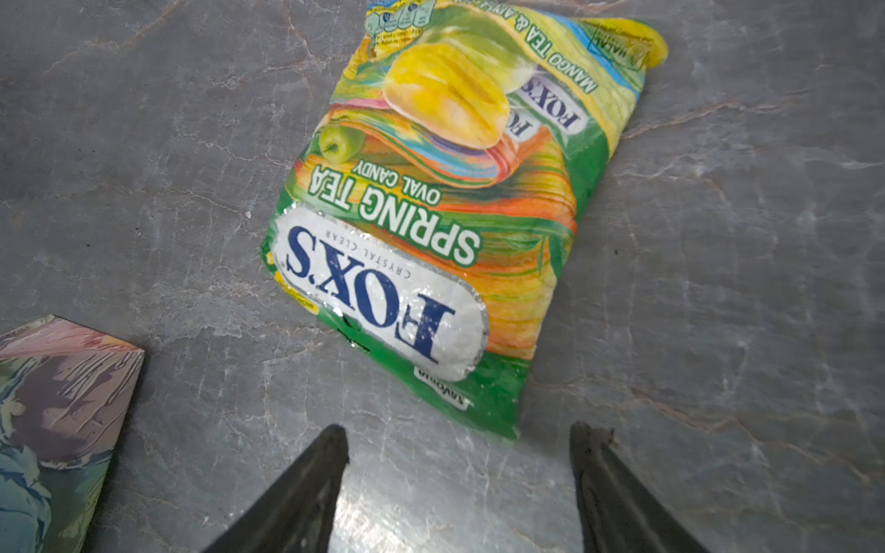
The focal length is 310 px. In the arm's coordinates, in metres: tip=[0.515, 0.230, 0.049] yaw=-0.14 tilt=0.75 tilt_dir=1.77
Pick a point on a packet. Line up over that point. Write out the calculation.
Packet: pixel (450, 166)
Where the gripper would land: (467, 427)
Error right in the picture ≈ 0.002 m
Error up in the picture ≈ 0.083 m
Picture right, in the arm's axes = (cos(yaw), sin(yaw)) = (cos(-0.14), sin(-0.14)) = (0.990, -0.140)
Picture up, in the arm's axes = (-sin(yaw), cos(yaw)) = (0.140, 0.990)
Move = error right × picture right + error up × picture up = 0.002 × (0.990, -0.140) + 0.083 × (0.140, 0.990) = (0.014, 0.082) m
New position = tip + move = (0.515, 0.230) + (0.014, 0.082) = (0.529, 0.312) m
Length of the move = √(0.014² + 0.082²) = 0.083 m
Lined up before the move (within 0.02 m)? 0.083 ≥ 0.02, so no
